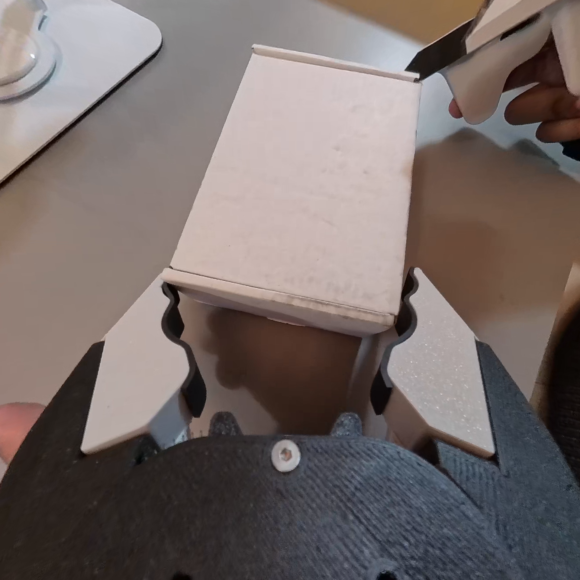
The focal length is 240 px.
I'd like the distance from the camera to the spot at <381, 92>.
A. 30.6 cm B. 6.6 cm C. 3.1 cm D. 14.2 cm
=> D
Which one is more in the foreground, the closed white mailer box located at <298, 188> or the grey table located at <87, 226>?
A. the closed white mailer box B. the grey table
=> A
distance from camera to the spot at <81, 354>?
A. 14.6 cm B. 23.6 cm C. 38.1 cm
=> A
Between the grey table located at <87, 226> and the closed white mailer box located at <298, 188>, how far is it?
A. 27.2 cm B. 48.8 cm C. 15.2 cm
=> C
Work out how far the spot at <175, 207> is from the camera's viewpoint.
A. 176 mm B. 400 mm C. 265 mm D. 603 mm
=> A
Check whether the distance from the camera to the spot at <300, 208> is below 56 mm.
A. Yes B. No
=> B
